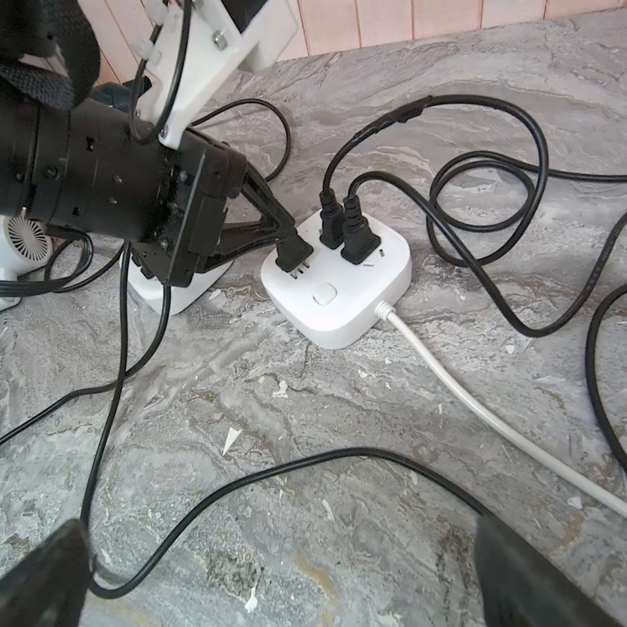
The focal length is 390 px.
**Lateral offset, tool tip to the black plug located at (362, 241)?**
Right 5.5 centimetres.

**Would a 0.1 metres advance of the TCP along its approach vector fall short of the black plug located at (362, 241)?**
Yes.

